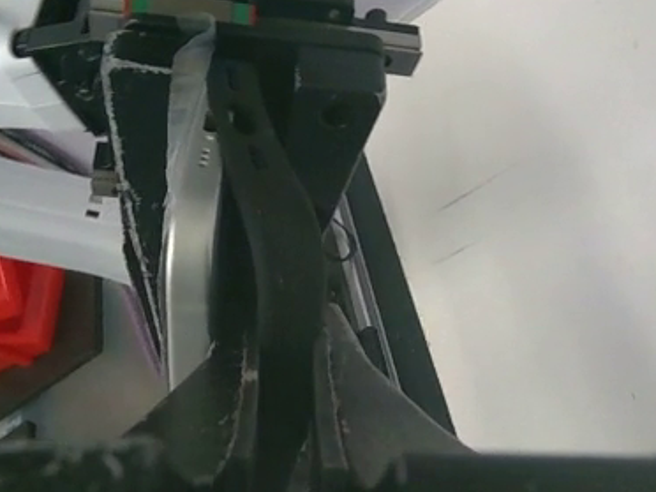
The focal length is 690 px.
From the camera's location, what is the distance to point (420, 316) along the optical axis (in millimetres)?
495

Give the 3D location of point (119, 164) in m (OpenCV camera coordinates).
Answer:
(-0.050, -0.019, 0.163)

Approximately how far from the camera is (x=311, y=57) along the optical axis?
6.04 inches

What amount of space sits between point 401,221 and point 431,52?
16.3 cm

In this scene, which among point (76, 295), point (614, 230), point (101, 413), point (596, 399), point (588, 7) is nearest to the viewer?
point (596, 399)

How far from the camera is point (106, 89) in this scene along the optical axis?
5.95 inches

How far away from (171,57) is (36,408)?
0.69 metres

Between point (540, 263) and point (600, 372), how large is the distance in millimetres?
82

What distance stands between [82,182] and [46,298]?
1.178 ft

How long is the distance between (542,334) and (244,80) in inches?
13.55

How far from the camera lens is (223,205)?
12.0 centimetres

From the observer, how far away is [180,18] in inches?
5.77

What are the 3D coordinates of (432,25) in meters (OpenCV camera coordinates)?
(0.093, -0.196, 0.612)

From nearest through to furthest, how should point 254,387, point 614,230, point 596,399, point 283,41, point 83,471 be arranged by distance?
point 83,471
point 254,387
point 283,41
point 596,399
point 614,230

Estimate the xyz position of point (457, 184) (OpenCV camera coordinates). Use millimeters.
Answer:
(97, -46, 522)

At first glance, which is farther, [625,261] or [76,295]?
[76,295]

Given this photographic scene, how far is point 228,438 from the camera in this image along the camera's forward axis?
0.256ft

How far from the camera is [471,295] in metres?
0.48

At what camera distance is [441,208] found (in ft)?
1.71

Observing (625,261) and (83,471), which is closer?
(83,471)

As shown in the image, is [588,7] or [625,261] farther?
[588,7]

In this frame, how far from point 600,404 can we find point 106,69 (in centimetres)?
34.5

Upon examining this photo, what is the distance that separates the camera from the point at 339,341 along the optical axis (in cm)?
11.7
